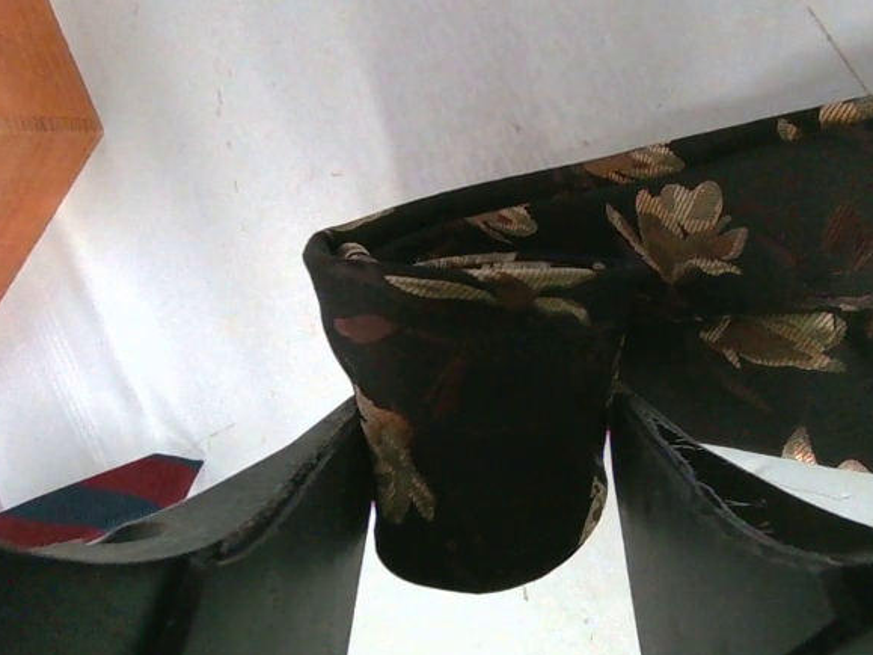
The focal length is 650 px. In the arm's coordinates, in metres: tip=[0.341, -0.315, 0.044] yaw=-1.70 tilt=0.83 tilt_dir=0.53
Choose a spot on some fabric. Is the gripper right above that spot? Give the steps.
Fabric: pixel (837, 272)
Where the gripper would land: (567, 365)
Gap right in the picture: about 0.064 m
Gap up in the picture: about 0.034 m
Picture right, in the arm's axes = (cos(yaw), sin(yaw)) = (cos(-1.70), sin(-1.70)) = (-0.129, -0.992)
Picture up, in the arm's axes = (-sin(yaw), cos(yaw)) = (0.992, -0.129)
Move = gap right * picture right + gap up * picture up = 0.064 * (-0.129, -0.992) + 0.034 * (0.992, -0.129) = (0.025, -0.068) m
Goal = tip + move = (0.341, -0.315) + (0.025, -0.068) = (0.366, -0.383) m
Length of the move = sqrt(0.025^2 + (-0.068)^2) = 0.072 m
Lined up (within 0.02 m)? 0.072 >= 0.02, so no
